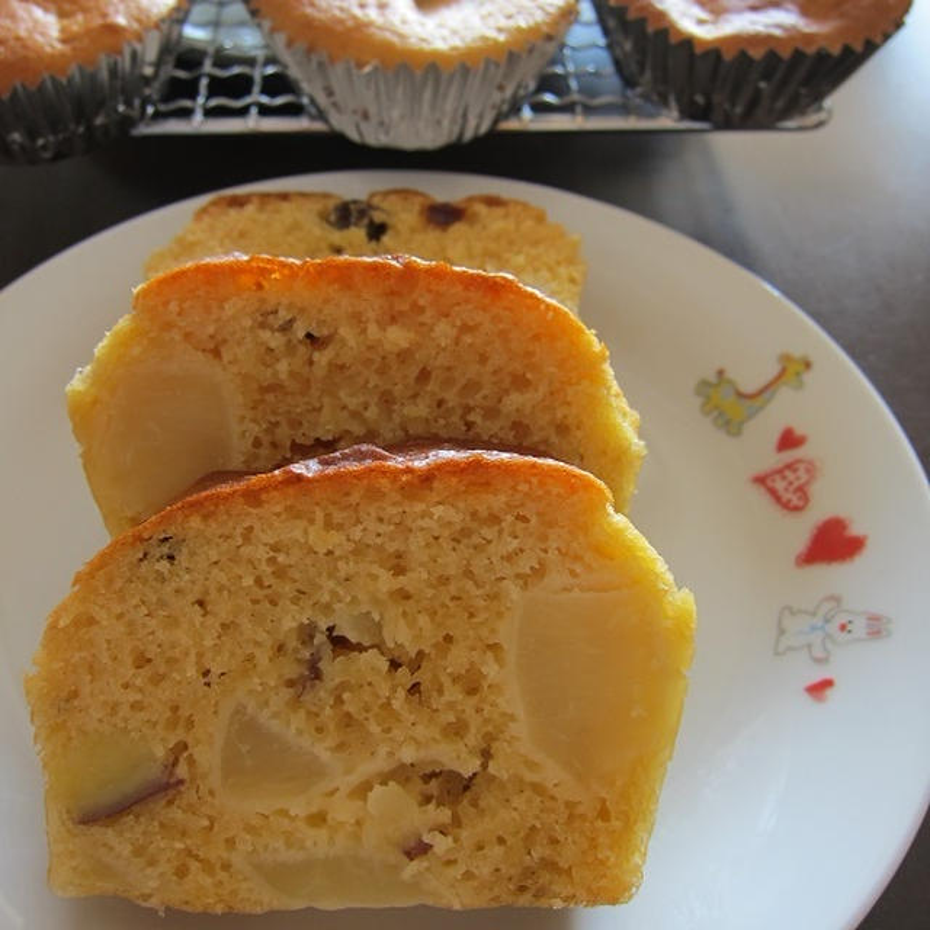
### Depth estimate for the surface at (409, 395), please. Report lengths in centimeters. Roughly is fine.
approx. 28 cm

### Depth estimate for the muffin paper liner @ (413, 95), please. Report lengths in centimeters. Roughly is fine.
approx. 37 cm

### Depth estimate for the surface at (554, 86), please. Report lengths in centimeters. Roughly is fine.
approx. 42 cm

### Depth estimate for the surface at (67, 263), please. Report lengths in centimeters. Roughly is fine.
approx. 35 cm

